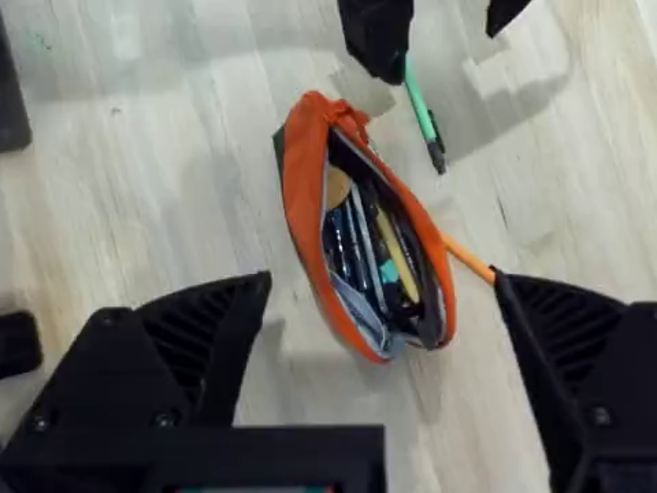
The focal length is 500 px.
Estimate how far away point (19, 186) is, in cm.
40.1
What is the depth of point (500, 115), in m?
0.495
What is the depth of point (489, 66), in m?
0.500
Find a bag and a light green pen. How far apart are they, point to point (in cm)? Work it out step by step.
Bag: at (374, 238), depth ≈ 42.0 cm
Light green pen: at (422, 114), depth ≈ 47.1 cm
Offset across the image ≈ 12.6 cm
Depth offset = 47.1 - 42.0 = 5.1 cm
Distance = √(offset across the image² + depth offset²) = √(12.6² + 5.1²) = 13.6 cm
